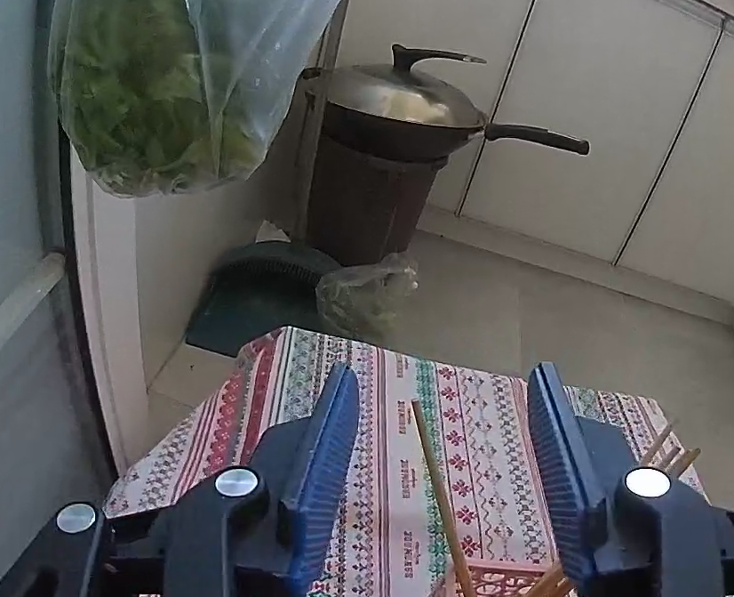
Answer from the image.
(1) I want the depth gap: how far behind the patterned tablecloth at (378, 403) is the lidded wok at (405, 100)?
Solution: 329 mm.
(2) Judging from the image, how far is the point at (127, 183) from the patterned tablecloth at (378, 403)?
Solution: 379 mm.
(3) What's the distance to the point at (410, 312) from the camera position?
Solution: 1071 mm.
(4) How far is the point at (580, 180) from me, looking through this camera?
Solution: 1124 mm.
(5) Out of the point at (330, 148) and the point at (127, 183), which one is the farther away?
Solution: The point at (330, 148).
